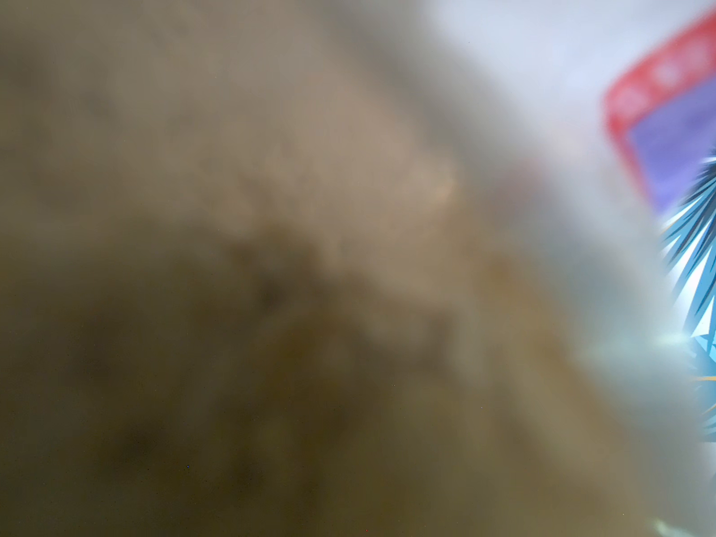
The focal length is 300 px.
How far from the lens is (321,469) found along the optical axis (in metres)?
0.058

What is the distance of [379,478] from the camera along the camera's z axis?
0.062 m

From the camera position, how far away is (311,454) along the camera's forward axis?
6.0 centimetres

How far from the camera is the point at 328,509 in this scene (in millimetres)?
55

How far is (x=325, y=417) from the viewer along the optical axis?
0.055 metres

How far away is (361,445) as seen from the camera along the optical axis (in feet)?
0.202
